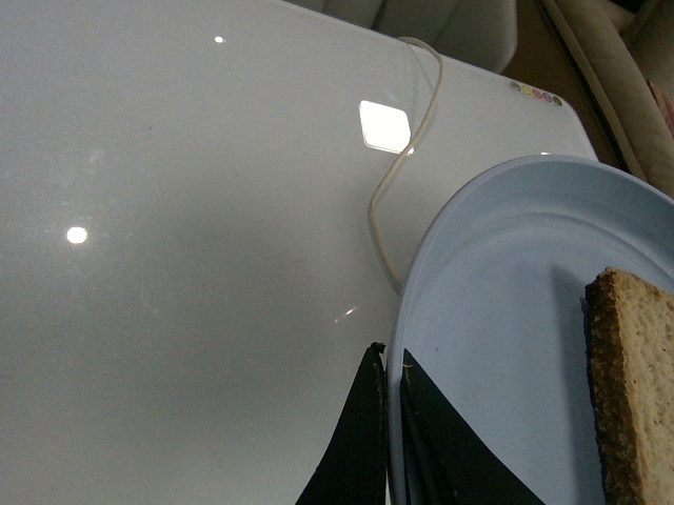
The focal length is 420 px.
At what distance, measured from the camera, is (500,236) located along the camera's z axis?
150mm

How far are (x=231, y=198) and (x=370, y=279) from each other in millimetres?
157

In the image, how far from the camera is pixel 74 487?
0.26m

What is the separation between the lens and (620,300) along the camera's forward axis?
15.0 centimetres

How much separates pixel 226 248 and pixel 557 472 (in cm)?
30.7

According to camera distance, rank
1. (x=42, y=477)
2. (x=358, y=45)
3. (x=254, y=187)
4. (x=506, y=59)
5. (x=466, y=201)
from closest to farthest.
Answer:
(x=466, y=201) → (x=42, y=477) → (x=254, y=187) → (x=358, y=45) → (x=506, y=59)

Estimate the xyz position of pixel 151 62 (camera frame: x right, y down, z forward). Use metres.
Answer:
(-0.194, -0.204, 0.433)

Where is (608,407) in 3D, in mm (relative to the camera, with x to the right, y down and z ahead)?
(86, 47, 132)

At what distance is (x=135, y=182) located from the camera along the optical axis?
366mm

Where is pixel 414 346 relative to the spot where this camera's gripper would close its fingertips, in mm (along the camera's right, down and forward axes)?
(12, 3, 14)

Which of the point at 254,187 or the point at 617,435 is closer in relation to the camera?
the point at 617,435

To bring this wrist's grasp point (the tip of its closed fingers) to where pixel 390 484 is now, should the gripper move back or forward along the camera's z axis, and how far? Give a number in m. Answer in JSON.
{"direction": "back", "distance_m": 0.020}

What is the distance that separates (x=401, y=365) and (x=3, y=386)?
0.964 ft

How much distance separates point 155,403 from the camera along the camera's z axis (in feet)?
0.97

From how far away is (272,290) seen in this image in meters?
0.37

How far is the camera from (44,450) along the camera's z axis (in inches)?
10.31

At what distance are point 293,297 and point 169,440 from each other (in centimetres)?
14.9

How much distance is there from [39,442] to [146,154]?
0.24m

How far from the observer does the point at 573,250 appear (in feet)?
0.54

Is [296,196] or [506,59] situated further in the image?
[506,59]

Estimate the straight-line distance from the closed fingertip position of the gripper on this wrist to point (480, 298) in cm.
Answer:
5.2

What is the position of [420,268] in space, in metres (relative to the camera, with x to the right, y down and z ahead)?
(0.019, 0.002, 0.099)

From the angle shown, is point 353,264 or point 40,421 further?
point 353,264

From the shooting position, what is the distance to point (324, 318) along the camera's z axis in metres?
0.38

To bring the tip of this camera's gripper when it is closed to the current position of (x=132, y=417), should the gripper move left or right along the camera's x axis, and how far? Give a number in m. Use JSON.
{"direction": "left", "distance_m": 0.151}

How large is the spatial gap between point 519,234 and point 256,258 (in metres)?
0.27

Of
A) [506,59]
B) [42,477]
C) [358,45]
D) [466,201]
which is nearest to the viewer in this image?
[466,201]
